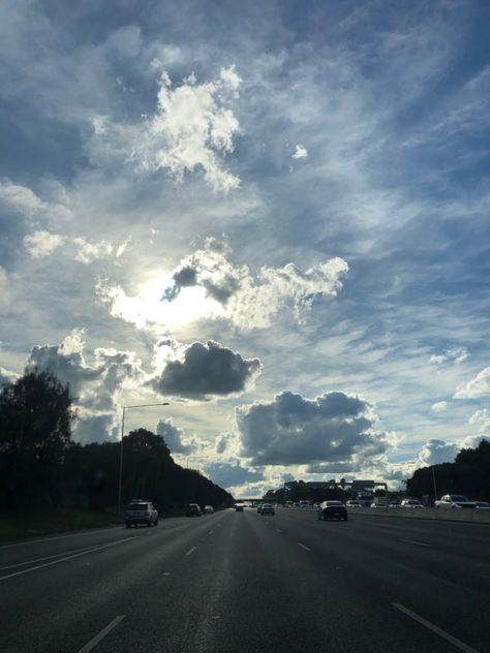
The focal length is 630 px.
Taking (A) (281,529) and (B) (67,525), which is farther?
(B) (67,525)

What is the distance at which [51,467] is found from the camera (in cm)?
4778

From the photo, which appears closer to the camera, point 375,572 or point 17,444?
point 375,572

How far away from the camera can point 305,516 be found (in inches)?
2400

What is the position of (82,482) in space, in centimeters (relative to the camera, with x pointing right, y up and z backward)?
(-1846, -1764, -7112)

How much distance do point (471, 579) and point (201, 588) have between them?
212 inches

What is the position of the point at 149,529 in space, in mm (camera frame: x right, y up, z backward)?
(-5996, -12738, -39344)

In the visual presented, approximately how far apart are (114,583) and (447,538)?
50.9ft

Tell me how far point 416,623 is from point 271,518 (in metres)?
51.3

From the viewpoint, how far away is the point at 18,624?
8.61m

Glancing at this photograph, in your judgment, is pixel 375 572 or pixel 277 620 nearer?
pixel 277 620

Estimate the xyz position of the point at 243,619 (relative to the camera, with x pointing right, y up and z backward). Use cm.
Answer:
(-2, -417, -893)

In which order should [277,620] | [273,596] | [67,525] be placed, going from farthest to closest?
1. [67,525]
2. [273,596]
3. [277,620]

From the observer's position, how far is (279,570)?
47.9 ft

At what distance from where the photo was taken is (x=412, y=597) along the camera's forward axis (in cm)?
1039

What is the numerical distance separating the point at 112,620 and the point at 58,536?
24754mm

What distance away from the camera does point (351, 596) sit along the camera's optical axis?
34.9 feet

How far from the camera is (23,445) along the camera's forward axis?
4675cm

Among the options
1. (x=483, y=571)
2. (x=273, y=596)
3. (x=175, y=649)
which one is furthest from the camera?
(x=483, y=571)

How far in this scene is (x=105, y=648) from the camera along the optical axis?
7262mm

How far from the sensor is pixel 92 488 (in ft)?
238

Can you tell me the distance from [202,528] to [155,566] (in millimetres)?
23870

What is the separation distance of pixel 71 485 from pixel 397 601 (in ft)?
205
